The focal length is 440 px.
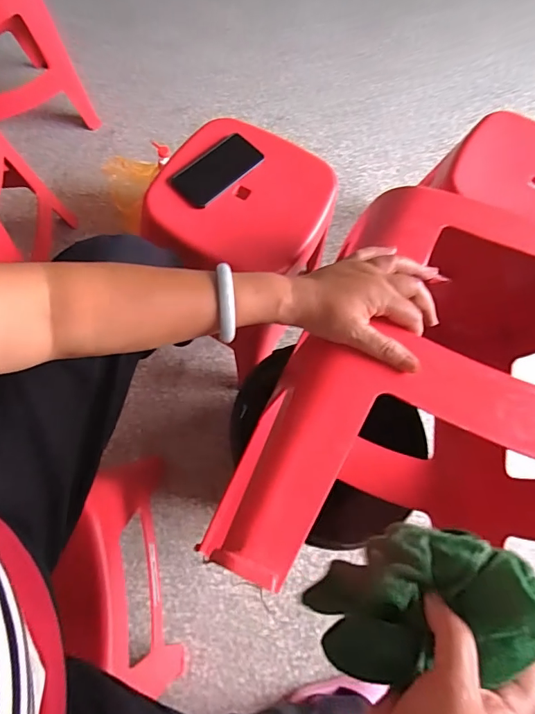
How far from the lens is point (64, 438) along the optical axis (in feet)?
1.433

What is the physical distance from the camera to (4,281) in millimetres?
308

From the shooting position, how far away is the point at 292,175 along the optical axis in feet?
2.322

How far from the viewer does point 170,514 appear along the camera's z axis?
0.998 meters

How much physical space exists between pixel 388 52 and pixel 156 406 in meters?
1.423

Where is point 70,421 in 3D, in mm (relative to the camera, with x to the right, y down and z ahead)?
(-198, 58, 437)

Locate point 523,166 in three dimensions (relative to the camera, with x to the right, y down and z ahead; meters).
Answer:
(0.449, -0.350, 0.788)

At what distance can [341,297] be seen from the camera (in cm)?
40.7

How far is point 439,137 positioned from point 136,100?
99.2 centimetres

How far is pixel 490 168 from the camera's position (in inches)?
30.48

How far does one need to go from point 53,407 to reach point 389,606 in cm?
32.2

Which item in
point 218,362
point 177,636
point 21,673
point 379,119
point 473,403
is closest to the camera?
point 21,673

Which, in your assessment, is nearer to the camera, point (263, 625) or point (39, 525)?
point (39, 525)

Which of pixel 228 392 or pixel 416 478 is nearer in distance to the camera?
pixel 416 478

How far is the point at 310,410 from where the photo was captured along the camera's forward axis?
1.307 feet

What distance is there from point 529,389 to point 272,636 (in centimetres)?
77.5

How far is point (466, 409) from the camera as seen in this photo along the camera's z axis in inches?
16.27

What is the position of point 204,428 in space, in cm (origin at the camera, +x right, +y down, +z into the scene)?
(-15.3, 14.2, 104.6)

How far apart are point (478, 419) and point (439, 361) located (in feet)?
0.179

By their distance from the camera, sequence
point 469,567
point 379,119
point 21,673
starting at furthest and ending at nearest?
1. point 379,119
2. point 469,567
3. point 21,673

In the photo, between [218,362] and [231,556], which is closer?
[231,556]

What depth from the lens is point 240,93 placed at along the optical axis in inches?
52.32

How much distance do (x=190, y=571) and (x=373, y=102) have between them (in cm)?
141.7
